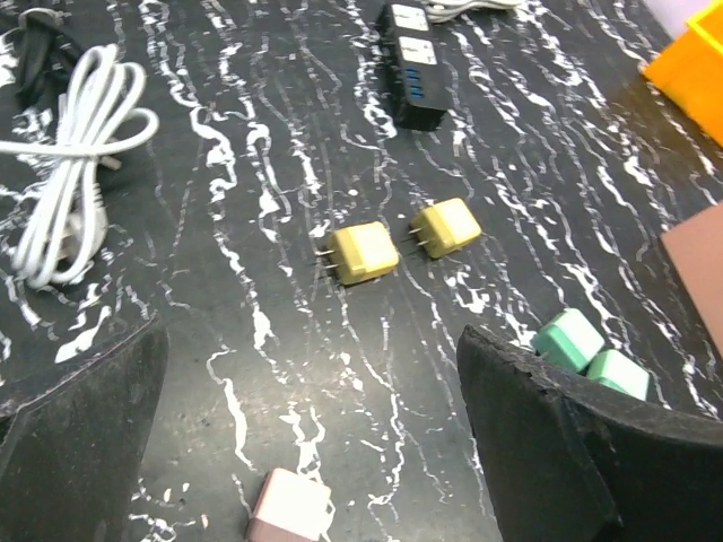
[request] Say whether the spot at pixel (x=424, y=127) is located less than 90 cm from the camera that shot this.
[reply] Yes
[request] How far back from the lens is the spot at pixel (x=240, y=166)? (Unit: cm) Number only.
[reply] 41.4
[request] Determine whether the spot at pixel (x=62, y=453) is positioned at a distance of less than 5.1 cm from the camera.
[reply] No
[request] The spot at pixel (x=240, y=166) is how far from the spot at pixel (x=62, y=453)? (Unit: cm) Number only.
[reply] 35.6
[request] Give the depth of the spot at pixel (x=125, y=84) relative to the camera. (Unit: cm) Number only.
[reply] 40.7
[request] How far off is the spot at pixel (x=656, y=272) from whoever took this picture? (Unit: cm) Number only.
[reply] 53.1
